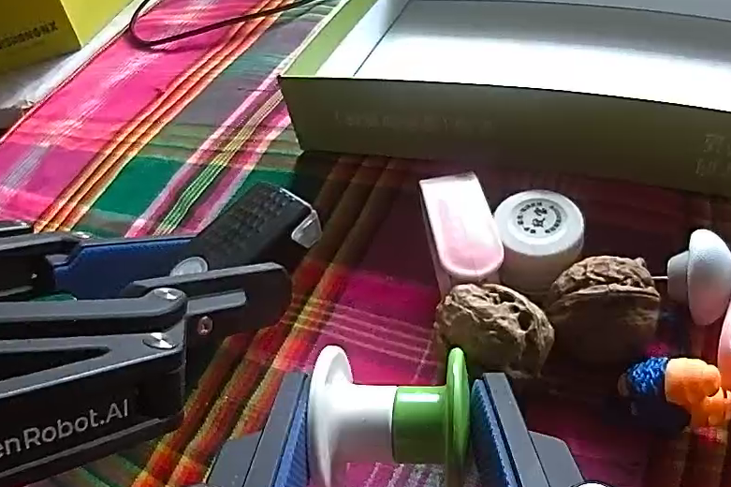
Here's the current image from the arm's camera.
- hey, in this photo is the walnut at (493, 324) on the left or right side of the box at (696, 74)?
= left
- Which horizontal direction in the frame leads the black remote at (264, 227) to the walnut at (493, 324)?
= right
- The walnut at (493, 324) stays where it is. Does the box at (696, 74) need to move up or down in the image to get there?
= down
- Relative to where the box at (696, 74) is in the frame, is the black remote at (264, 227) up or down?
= down
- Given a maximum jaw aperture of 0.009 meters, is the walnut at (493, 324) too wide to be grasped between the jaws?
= yes
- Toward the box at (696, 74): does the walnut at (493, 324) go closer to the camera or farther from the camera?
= farther
